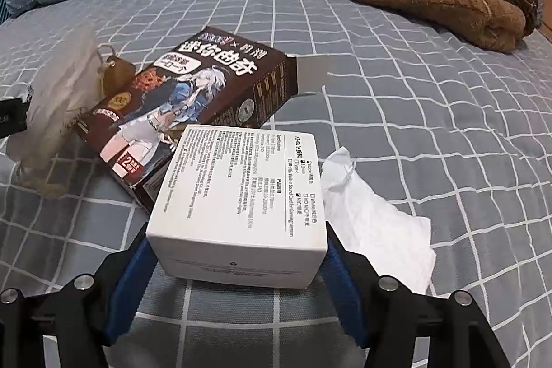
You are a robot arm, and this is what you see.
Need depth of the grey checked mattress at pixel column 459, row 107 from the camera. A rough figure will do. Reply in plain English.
About 23cm from the camera.
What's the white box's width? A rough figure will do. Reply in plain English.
It's about 7cm across.
